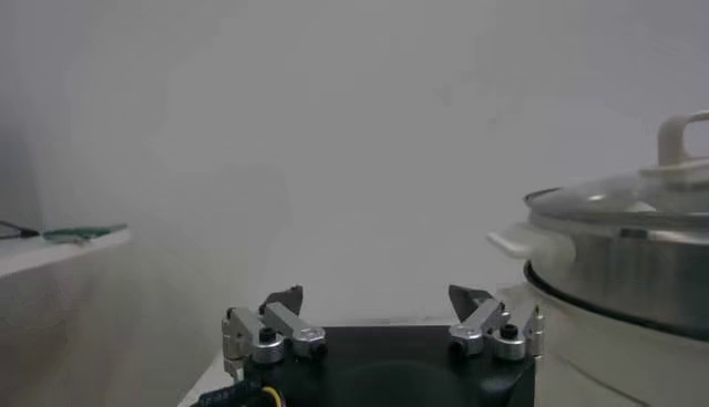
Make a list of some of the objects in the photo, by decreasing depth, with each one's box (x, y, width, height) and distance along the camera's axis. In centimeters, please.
green cloth: [42, 225, 85, 18], 43.2 cm
white electric steamer pot: [489, 111, 220, 296], 23.1 cm

